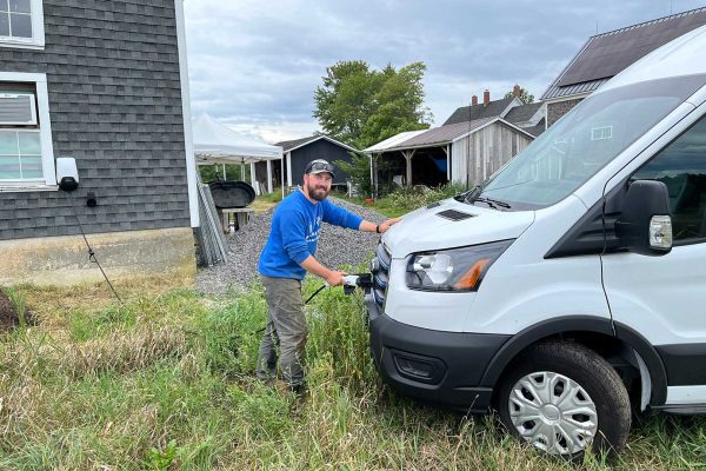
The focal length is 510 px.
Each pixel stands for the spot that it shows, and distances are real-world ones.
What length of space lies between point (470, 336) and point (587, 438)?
79 centimetres

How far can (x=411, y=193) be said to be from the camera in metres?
22.0

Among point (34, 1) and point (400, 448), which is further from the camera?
point (34, 1)

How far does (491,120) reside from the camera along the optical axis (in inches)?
825

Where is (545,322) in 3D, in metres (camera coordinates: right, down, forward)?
(0.94, 0.42, 2.50)

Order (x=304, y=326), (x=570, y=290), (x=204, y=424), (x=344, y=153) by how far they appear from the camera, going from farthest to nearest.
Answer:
(x=344, y=153) > (x=304, y=326) > (x=204, y=424) > (x=570, y=290)

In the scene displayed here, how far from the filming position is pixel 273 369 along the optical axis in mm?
3953

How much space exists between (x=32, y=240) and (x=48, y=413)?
5.23m

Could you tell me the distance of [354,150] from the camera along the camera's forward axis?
33375 millimetres

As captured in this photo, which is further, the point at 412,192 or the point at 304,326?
the point at 412,192

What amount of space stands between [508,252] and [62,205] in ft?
23.7

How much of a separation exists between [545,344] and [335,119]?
51068mm

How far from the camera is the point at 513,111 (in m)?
37.8

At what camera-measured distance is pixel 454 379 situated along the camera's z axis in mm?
2588

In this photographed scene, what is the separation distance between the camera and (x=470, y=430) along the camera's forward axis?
111 inches

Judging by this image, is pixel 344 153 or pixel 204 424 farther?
pixel 344 153

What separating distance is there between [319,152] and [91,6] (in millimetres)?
27362

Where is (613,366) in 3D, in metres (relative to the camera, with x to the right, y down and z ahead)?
(1.37, 0.69, 2.69)

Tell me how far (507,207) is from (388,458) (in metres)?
1.50

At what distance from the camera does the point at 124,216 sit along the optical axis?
7.98 m

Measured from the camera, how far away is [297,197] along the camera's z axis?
139 inches

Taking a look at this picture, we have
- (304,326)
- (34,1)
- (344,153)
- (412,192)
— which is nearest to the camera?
(304,326)

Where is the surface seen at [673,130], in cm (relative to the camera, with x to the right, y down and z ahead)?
(157, -52, 251)
